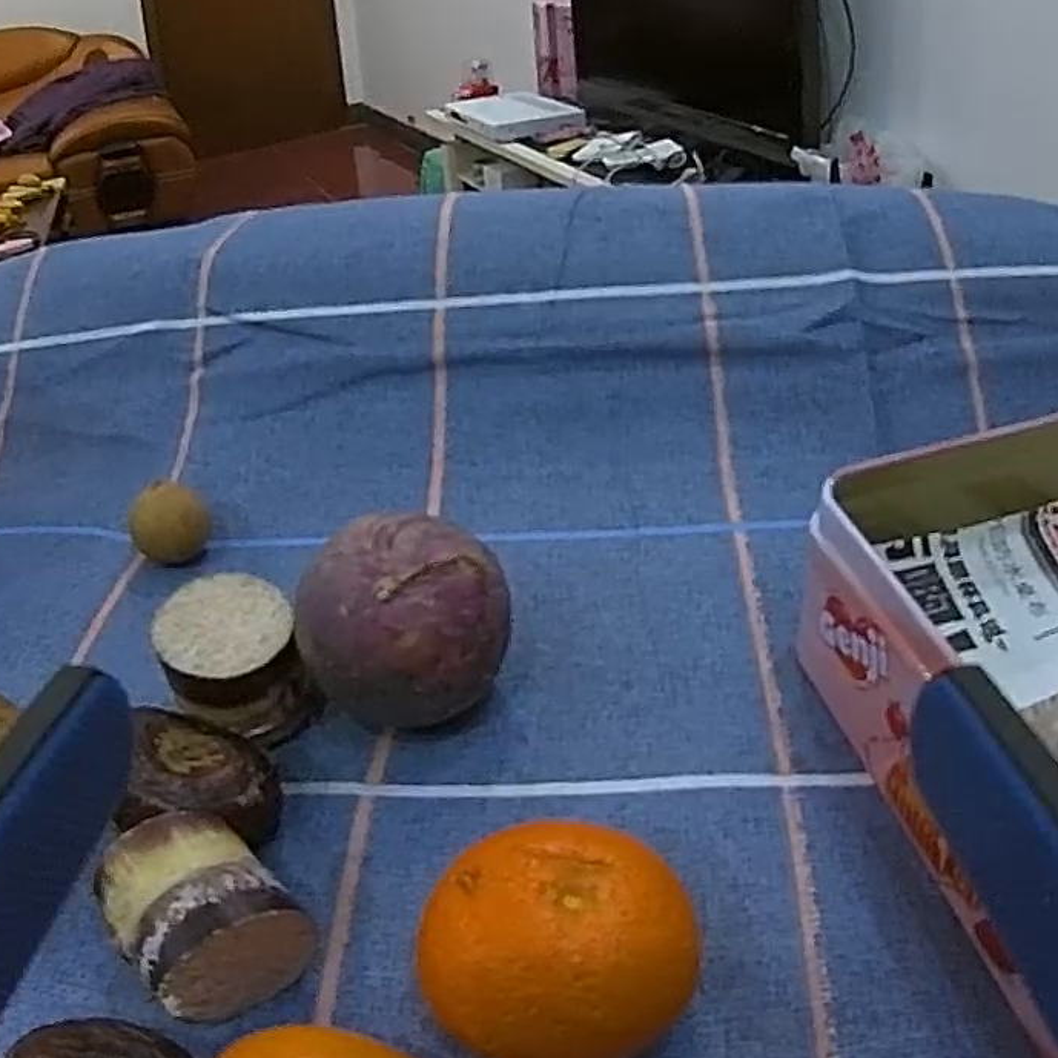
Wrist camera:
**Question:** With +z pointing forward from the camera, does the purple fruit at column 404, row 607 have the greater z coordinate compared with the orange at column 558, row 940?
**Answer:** Yes.

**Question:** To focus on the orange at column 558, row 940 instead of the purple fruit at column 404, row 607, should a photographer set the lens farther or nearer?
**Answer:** Nearer.

